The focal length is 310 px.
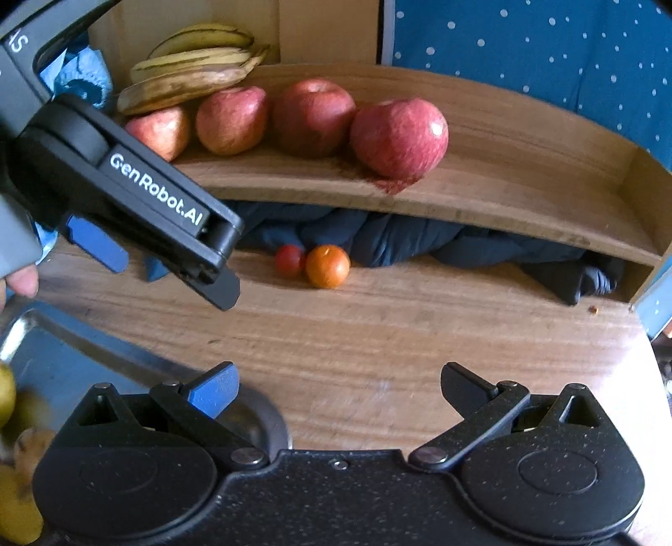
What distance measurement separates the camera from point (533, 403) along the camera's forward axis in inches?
3.10

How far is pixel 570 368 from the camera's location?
0.603 feet

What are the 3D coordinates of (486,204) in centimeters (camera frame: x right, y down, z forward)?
(10.3, -5.9, 19.9)

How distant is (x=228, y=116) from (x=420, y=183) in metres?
0.15

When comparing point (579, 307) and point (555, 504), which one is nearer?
point (555, 504)

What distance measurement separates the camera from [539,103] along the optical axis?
0.21 m

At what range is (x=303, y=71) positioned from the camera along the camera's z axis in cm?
22.7

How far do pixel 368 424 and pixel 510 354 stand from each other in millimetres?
112

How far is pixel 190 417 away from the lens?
68 mm

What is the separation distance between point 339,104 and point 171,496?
0.23 metres

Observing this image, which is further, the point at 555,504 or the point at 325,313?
the point at 325,313

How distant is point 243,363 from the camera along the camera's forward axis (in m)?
0.19

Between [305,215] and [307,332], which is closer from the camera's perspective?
[307,332]

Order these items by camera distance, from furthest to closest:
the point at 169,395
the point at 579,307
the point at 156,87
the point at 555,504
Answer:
1. the point at 579,307
2. the point at 156,87
3. the point at 169,395
4. the point at 555,504

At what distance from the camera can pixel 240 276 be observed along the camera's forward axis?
0.24 m

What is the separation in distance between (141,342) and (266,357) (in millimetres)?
100

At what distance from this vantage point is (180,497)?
4.0cm

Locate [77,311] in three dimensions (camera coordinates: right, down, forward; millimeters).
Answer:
(-238, 22, 211)

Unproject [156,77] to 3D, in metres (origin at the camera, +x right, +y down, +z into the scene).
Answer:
(-0.143, -0.164, 0.173)

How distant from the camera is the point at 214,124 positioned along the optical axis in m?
0.20

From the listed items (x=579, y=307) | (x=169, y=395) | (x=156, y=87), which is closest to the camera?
(x=169, y=395)

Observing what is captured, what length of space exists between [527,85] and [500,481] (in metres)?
0.31

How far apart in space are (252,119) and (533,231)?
0.743ft
